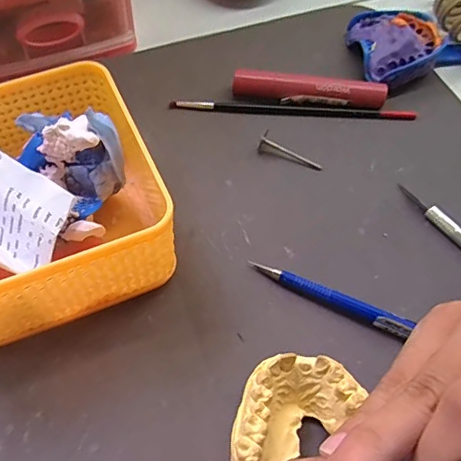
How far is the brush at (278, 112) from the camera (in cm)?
32.7
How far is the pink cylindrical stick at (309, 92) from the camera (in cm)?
32.5
